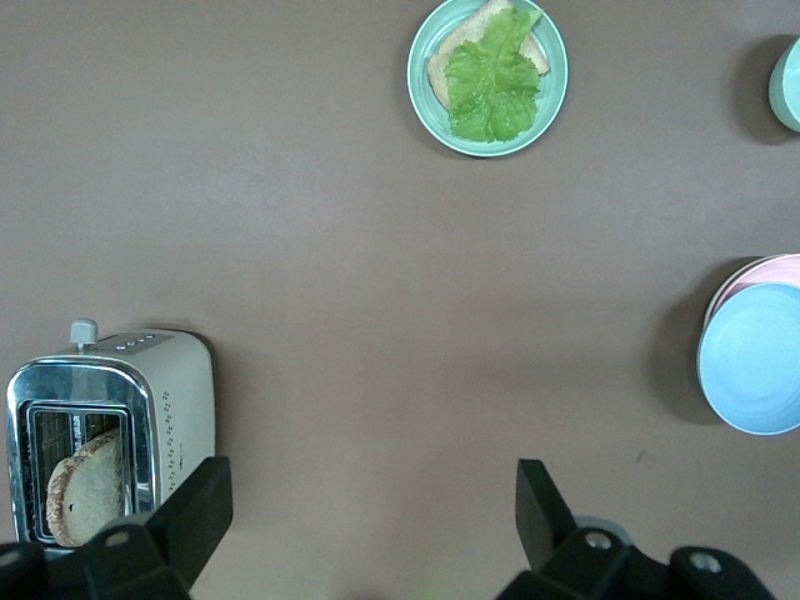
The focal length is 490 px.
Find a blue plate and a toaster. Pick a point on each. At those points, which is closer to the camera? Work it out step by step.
Blue plate: at (748, 356), depth ~ 65.5 cm
Toaster: at (143, 381), depth ~ 49.5 cm
Comparison: 49.5 < 65.5
Answer: toaster
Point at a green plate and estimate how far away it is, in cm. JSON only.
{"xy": [548, 84], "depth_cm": 60.1}
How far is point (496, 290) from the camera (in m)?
0.653
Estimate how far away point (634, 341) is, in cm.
66.4
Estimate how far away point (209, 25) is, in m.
0.605
